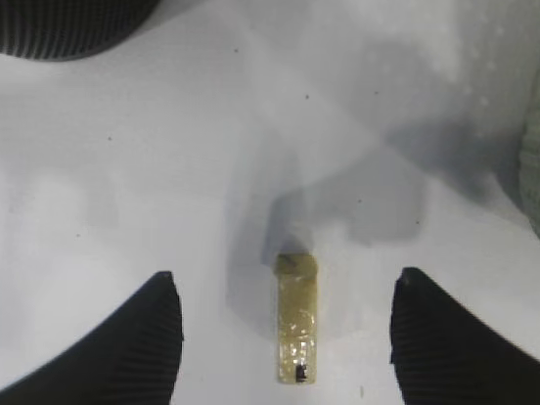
How wide should I open the fingers to get around the eraser @ (297,319)? Roughly is fine.
~1 cm.
How long do you think the eraser @ (297,319) is? Roughly is fine.
~4 cm.
Along the viewing direction, how far away is the eraser @ (297,319)? Roughly is fine.
~14 cm.
